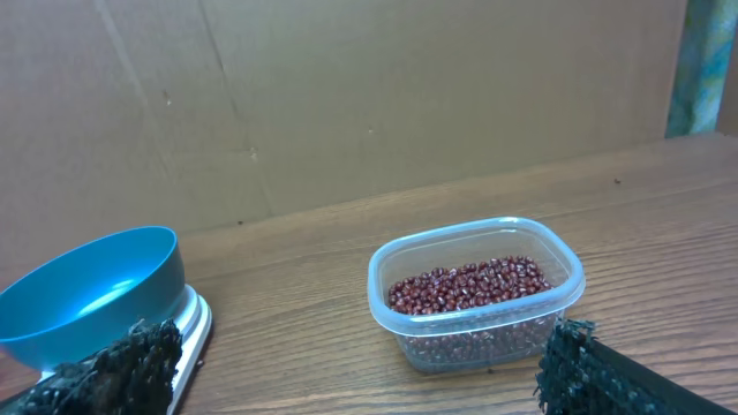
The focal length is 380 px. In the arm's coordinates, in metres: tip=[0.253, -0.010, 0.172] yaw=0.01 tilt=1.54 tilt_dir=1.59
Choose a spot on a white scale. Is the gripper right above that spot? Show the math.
White scale: at (193, 316)
Going straight down, the gripper lands: below the picture
Error right in the picture ≈ -0.211 m
Error up in the picture ≈ 0.216 m
Picture right, in the arm's axes = (cos(yaw), sin(yaw)) = (cos(0.01), sin(0.01)) = (1.000, 0.010)
Picture up, in the arm's axes = (-sin(yaw), cos(yaw)) = (-0.010, 1.000)
Move = error right × picture right + error up × picture up = -0.211 × (1.000, 0.010) + 0.216 × (-0.010, 1.000) = (-0.213, 0.214) m
Goal = tip + move = (0.253, -0.010) + (-0.213, 0.214) = (0.040, 0.204) m
Length of the move = √((-0.213)² + 0.214²) = 0.302 m
Lined up (within 0.02 m)? 0.302 ≥ 0.02, so no
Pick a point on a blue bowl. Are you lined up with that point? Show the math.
Blue bowl: at (111, 284)
Going straight down, the gripper lands: below the picture
Error right in the picture ≈ -0.323 m
Error up in the picture ≈ 0.266 m
Picture right, in the arm's axes = (cos(yaw), sin(yaw)) = (cos(0.01), sin(0.01)) = (1.000, 0.010)
Picture up, in the arm's axes = (-sin(yaw), cos(yaw)) = (-0.010, 1.000)
Move = error right × picture right + error up × picture up = -0.323 × (1.000, 0.010) + 0.266 × (-0.010, 1.000) = (-0.326, 0.263) m
Goal = tip + move = (0.253, -0.010) + (-0.326, 0.263) = (-0.073, 0.253) m
Length of the move = √((-0.326)² + 0.263²) = 0.419 m
Lined up (within 0.02 m)? 0.419 ≥ 0.02, so no
